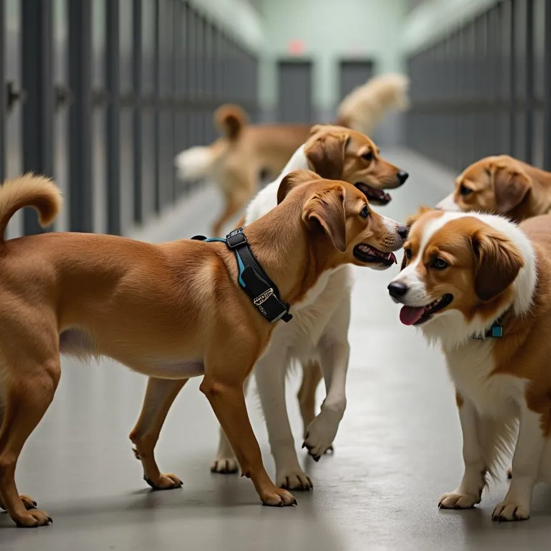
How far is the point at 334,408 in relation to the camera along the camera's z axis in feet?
11.3

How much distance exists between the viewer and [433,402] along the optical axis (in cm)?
465

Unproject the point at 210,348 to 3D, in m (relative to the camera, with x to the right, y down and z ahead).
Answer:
(-0.18, 0.21, 3.15)

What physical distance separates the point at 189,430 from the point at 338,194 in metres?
1.41

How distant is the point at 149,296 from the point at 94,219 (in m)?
6.37

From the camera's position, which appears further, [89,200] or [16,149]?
[89,200]

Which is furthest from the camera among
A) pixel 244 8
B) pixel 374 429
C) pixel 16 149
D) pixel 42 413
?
pixel 244 8

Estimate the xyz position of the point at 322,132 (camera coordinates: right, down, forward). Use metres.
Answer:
(0.17, -0.51, 4.00)

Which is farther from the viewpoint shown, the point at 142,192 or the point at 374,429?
the point at 142,192

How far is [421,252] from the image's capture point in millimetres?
3043

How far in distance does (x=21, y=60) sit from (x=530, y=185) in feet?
14.5

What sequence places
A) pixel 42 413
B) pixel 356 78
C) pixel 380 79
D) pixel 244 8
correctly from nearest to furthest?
pixel 42 413 → pixel 380 79 → pixel 244 8 → pixel 356 78

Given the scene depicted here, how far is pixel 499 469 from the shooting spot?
3.72 m

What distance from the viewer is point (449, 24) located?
2021cm

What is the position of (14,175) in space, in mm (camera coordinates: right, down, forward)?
(-1663, -634, 7075)

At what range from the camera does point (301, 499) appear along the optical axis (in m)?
3.32

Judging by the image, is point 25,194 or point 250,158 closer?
point 25,194

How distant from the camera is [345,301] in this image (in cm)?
366

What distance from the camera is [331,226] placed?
10.3 feet

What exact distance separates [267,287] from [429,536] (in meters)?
0.81

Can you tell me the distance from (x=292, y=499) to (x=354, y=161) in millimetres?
1365

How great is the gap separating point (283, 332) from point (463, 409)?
62cm

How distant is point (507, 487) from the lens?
11.4 ft
